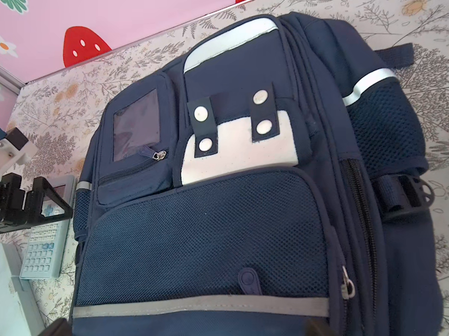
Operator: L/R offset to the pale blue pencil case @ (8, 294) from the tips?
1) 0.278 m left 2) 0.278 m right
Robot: 1)
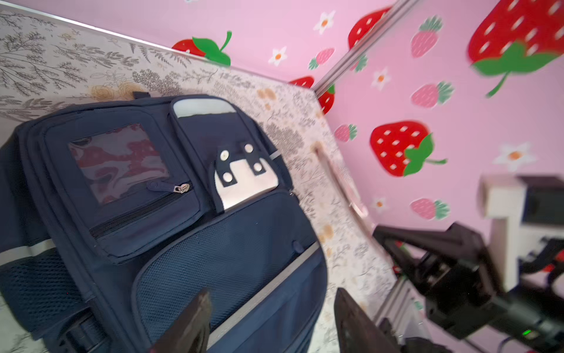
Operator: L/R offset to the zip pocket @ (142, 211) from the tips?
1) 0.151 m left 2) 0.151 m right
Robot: 1)
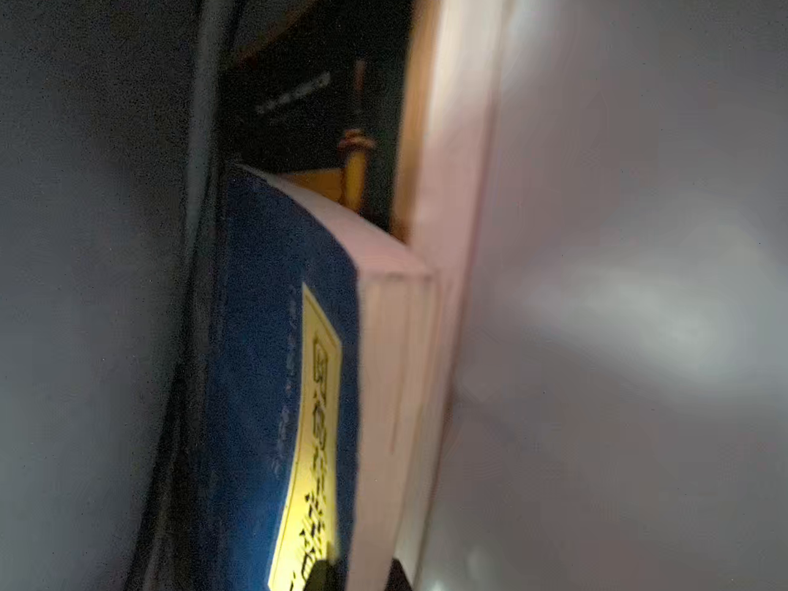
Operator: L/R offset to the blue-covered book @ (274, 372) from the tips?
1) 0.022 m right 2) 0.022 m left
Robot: 2)
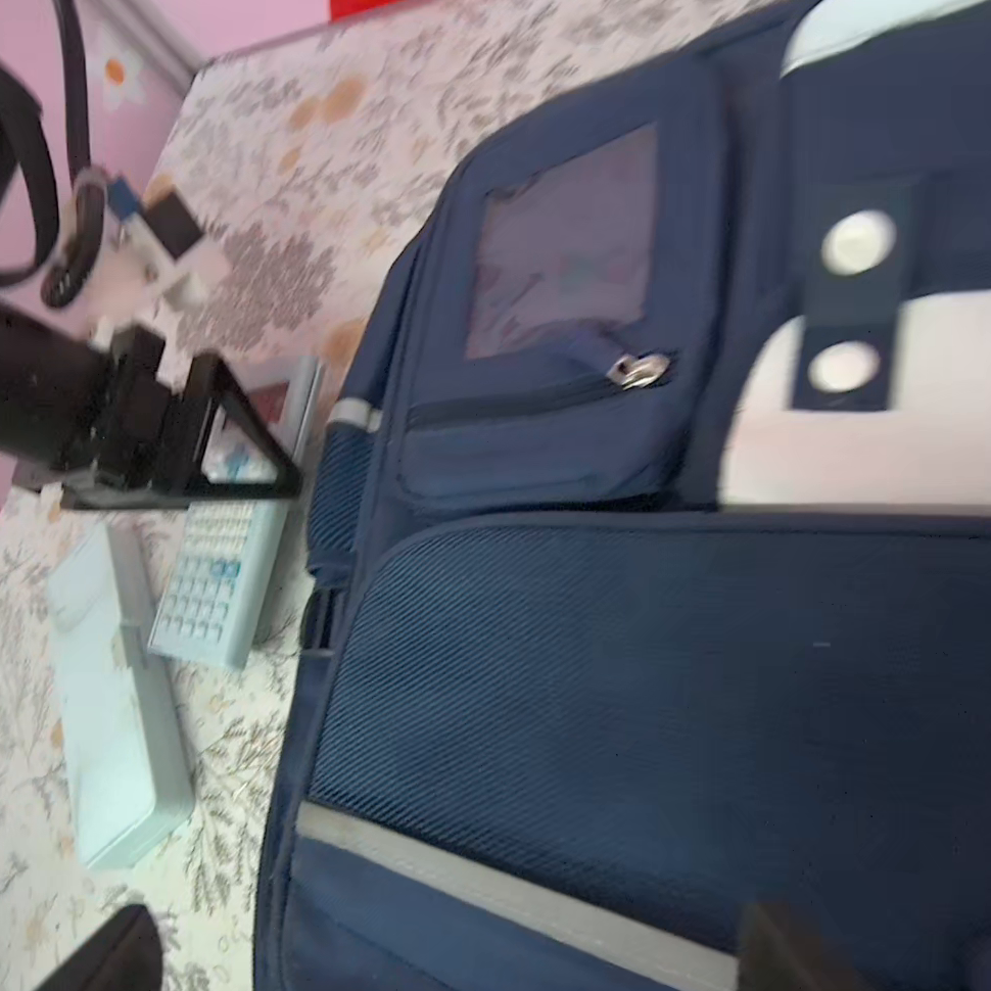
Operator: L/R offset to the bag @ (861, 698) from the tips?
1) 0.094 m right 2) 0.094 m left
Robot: 1)
